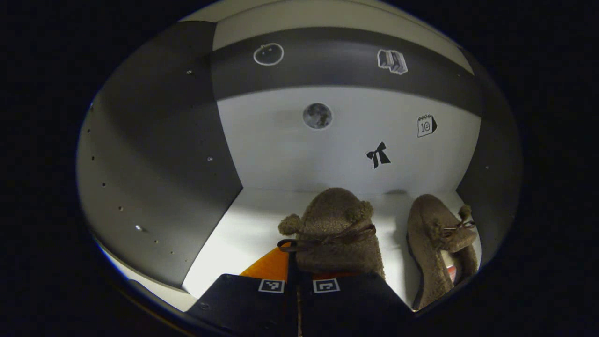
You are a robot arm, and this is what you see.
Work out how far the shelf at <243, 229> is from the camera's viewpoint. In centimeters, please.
About 21.0 centimeters
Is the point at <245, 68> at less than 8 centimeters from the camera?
No
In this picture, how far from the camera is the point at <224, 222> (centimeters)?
About 22.1 centimeters
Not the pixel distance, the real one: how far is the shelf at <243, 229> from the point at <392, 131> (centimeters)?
About 28.1 centimeters
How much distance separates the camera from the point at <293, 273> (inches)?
About 3.1 inches
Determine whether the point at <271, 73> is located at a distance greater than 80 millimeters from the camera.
Yes
